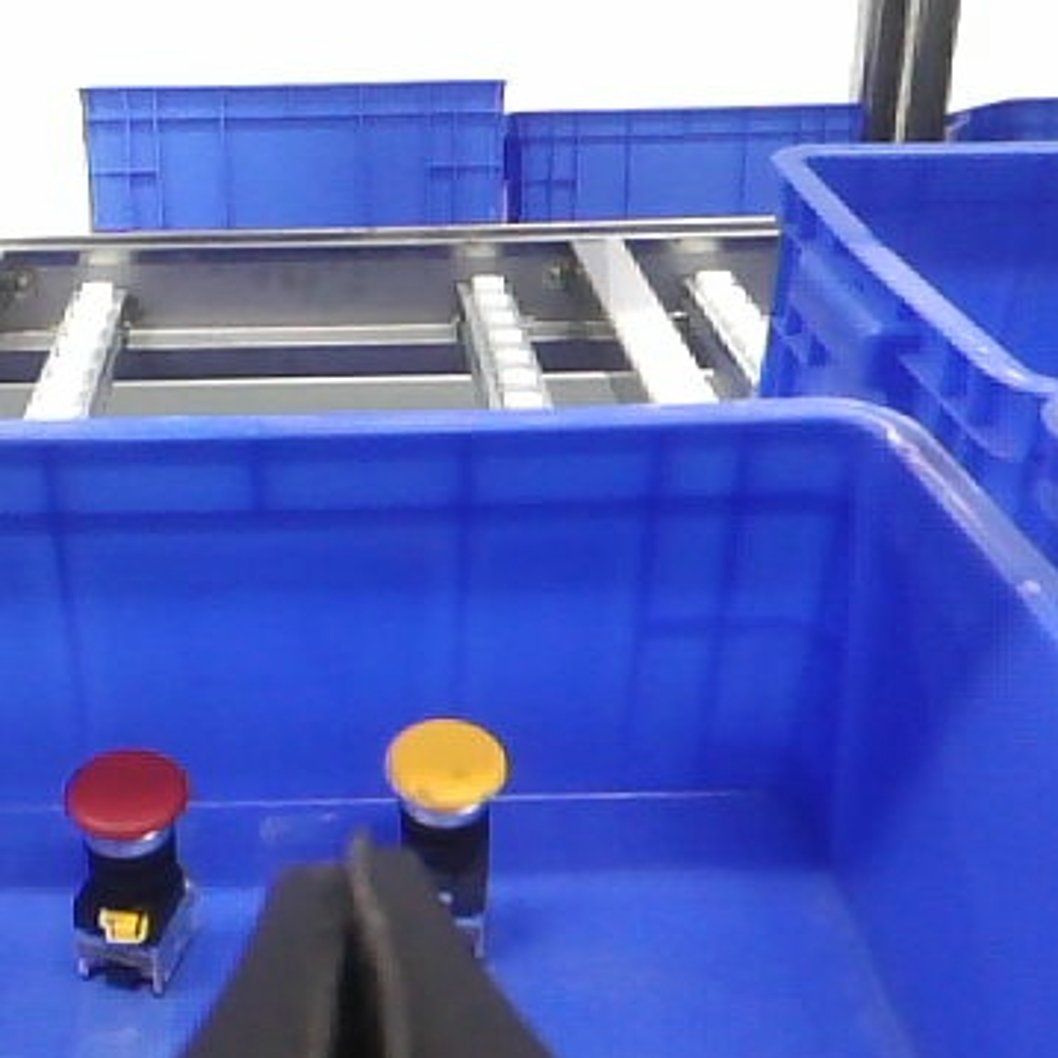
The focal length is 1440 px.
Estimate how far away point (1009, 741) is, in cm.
37.8
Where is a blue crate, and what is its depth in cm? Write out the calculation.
Location: (313, 154)
Opposite edges: (90, 159), (503, 153)
Size in pixels = √((503 - 90)² + (159 - 153)²) = 413 px
True size ≈ 38.9 cm
Depth = focal length · true size / size in pixels = 1440 · 38.9 / 413 = 135.6 cm
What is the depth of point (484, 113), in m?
1.361
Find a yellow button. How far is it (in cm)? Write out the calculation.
Location: (443, 758)
Opposite edges: (387, 766), (505, 766)
Size in pixels = 505 - 387 = 118 px
True size ≈ 3.6 cm
Depth = focal length · true size / size in pixels = 1440 · 3.6 / 118 = 43.9 cm
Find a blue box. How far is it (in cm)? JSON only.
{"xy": [655, 160], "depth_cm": 164.5}
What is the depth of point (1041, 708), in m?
0.361
